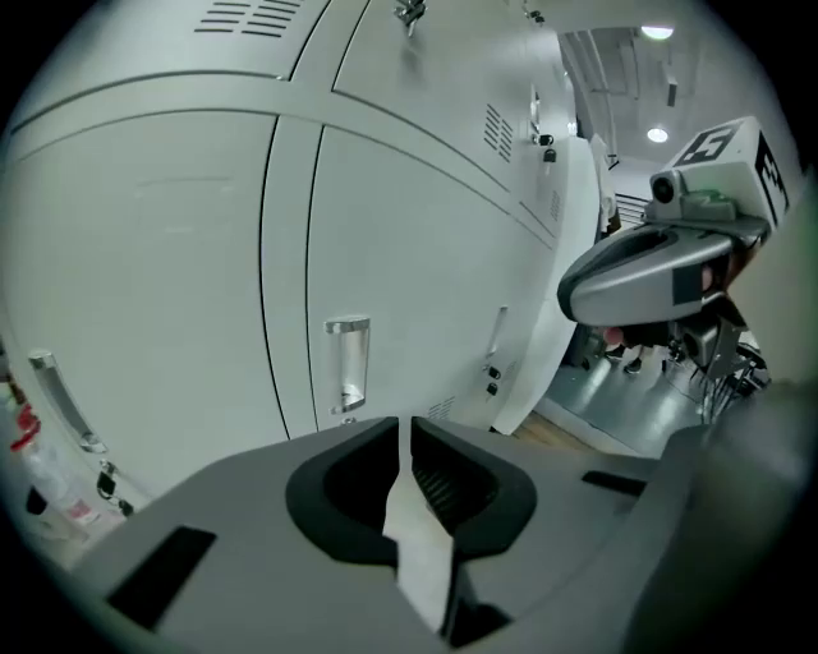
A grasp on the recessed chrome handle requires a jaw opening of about 1.5 inches.
